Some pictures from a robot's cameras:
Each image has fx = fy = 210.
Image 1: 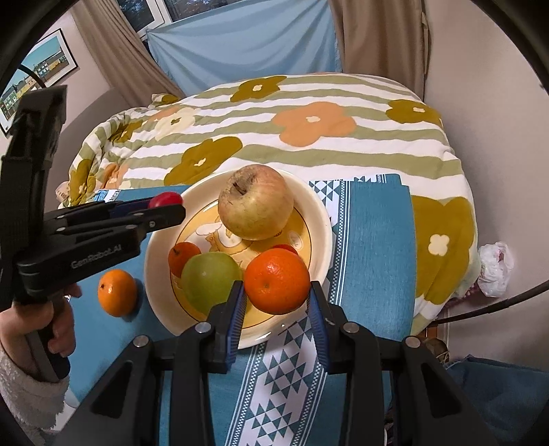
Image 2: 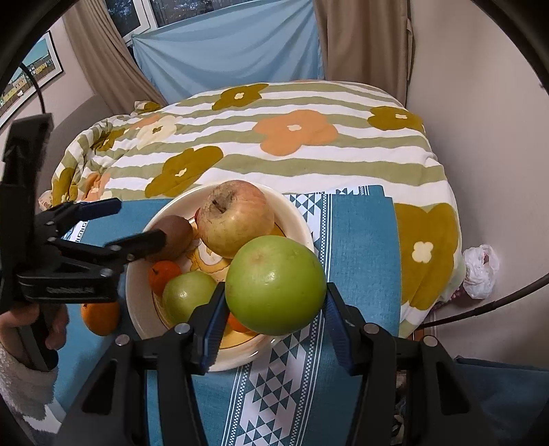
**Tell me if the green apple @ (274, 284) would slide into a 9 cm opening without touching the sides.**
Yes.

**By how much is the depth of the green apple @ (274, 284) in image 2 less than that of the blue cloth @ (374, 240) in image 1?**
10.4 cm.

